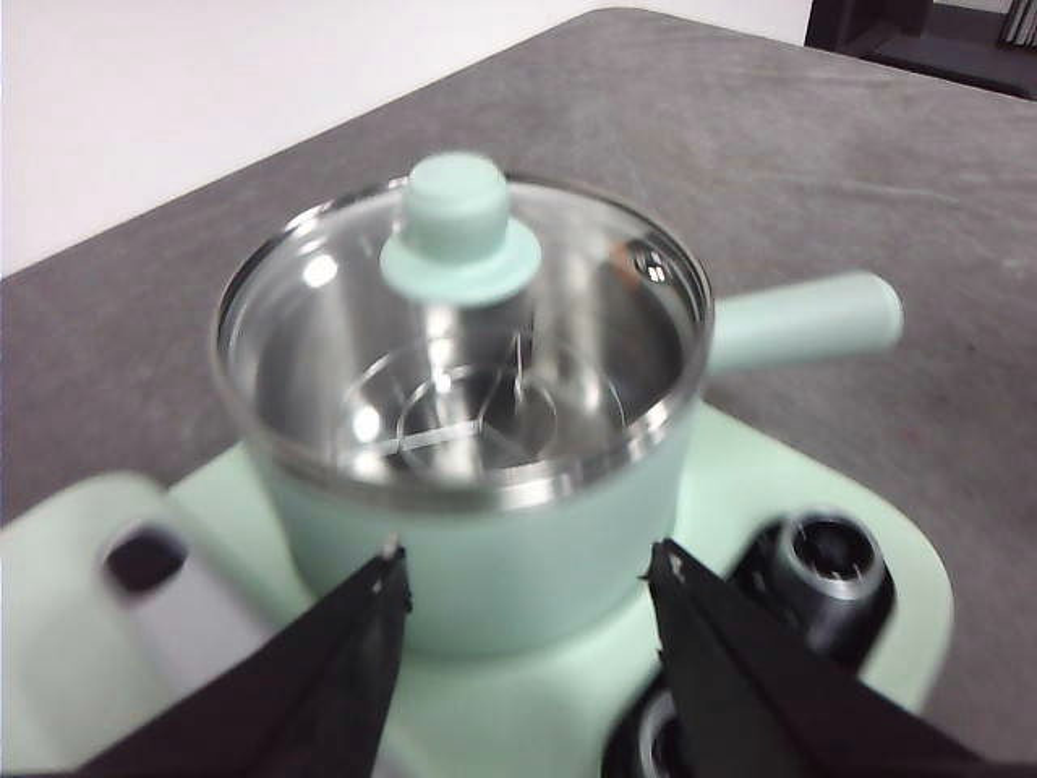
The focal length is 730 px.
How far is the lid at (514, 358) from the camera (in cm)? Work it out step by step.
Actual span ≈ 15.1 cm
Opposite edges: (239, 269), (680, 413)
Span in pixels = sqrt((680 - 239)^2 + (413 - 269)^2) = 464 px
Distance = focal length * actual span / span in pixels = 730 * 15.1 / 464 = 23.8 cm
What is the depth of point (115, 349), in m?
0.453
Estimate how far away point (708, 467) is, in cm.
30.3
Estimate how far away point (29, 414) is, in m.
0.416
